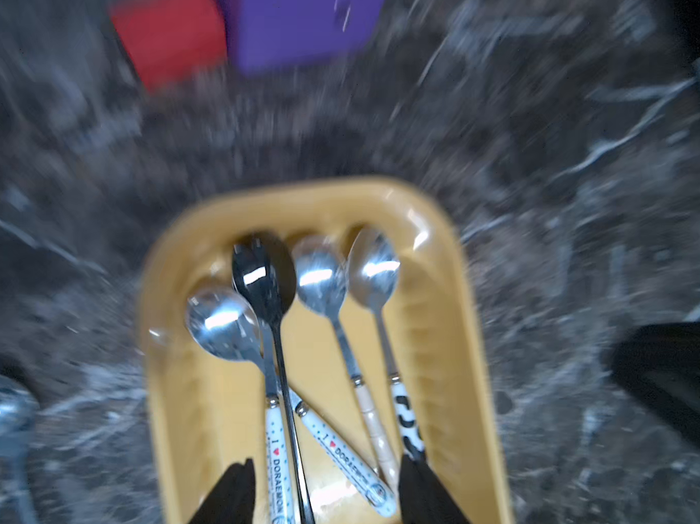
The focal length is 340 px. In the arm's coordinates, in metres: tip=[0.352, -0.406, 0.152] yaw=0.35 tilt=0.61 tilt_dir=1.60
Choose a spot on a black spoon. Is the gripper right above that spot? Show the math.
Black spoon: at (284, 392)
Spot straight below the gripper: (278, 388)
Offset right in the image ≈ 0.003 m
Offset up in the image ≈ -0.002 m
Image right, in the arm's axes = (cos(yaw), sin(yaw)) = (cos(0.35), sin(0.35)) = (0.939, 0.343)
Image up, in the arm's axes = (-sin(yaw), cos(yaw)) = (-0.343, 0.939)
Move = offset right × image right + offset up × image up = 0.003 × (0.939, 0.343) + (-0.002) × (-0.343, 0.939) = (0.004, -0.001) m
New position = tip + move = (0.352, -0.406) + (0.004, -0.001) = (0.356, -0.407) m
Distance to move = √(0.004² + (-0.001)²) = 0.004 m
Lined up (within 0.02 m)? 0.004 < 0.02, so yes
